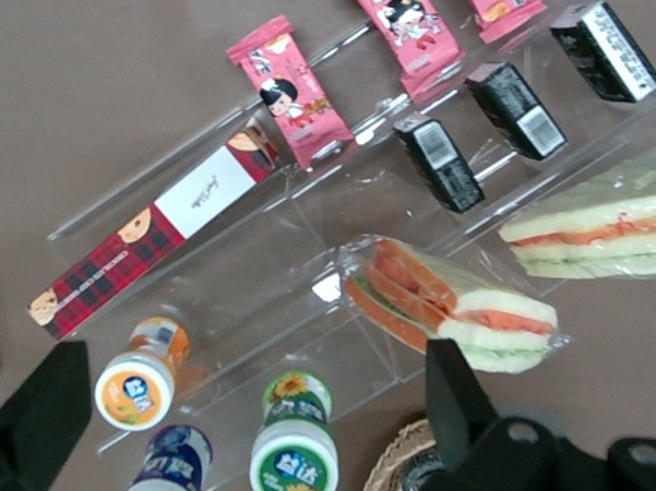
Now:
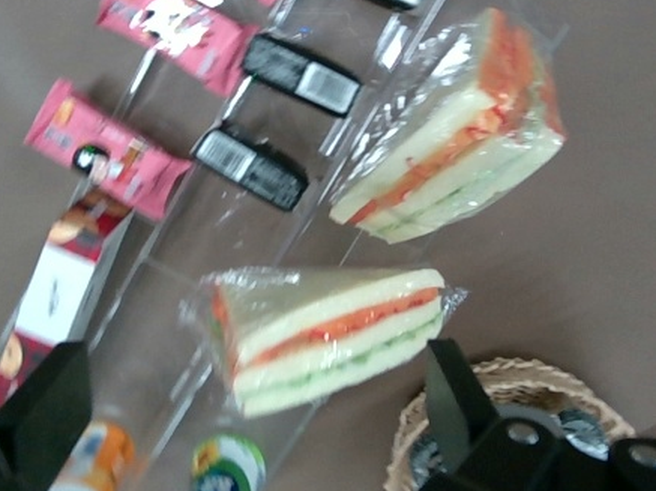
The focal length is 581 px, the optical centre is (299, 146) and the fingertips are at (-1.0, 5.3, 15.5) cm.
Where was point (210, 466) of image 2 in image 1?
[301, 393]
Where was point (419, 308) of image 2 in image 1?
[539, 336]
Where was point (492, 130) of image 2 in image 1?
out of view
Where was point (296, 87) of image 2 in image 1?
[518, 119]
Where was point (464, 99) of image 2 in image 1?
out of view
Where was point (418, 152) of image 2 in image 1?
[637, 211]
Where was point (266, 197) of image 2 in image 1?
[448, 193]
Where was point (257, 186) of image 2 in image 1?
[445, 181]
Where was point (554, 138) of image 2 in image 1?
out of view
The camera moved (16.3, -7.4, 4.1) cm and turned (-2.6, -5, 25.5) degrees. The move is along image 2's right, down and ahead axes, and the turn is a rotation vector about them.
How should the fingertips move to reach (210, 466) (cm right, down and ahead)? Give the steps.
Match in image 1: (301, 393)
Lens distortion: small
With the camera's turn undone = (301, 393) rotated by (2.6, 5, -25.5) degrees = (450, 330)
Disparity in x = 450 - 210 = 240 px
Pixels from centre = 450 - 299 = 151 px
Depth = (focal length * move right - pixels from centre * move ahead) / disparity = (581 * 16.3 - 151 * 4.1) / 240 = (9470.3 - 619.1) / 240 = 8851.2 / 240 = 36.9 cm
Right of the camera ≈ -5.7 cm
Down from the camera ≈ 20.6 cm
Offset = (right, down, depth) - fingertips = (-5.7, 20.6, 36.9) - (-1.0, 5.3, 15.5) = (-4.7, 15.3, 21.4) cm
Between the fingers? no
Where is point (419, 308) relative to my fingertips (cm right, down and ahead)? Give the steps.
Match in image 1: (539, 336)
Lens distortion: small
With the camera's turn undone = (539, 336) rotated by (2.6, 5, -25.5) degrees = (653, 179)
Disparity in x = 653 - 419 = 234 px
Pixels from centre = 653 - 299 = 354 px
Depth = (focal length * move right - pixels from centre * move ahead) / disparity = (581 * 16.3 - 354 * 4.1) / 234 = (9470.3 - 1451.4) / 234 = 8018.9 / 234 = 34.3 cm
Right of the camera = (x - centre x) * depth / focal length = (419 - 299) * 34.3 / 581 = 7.1 cm
Down from the camera = (y - centre y) * depth / focal length = (308 - 146) * 34.3 / 581 = 9.6 cm
Offset = (right, down, depth) - fingertips = (7.1, 9.6, 34.3) - (-1.0, 5.3, 15.5) = (8.1, 4.3, 18.8) cm
Between the fingers? no
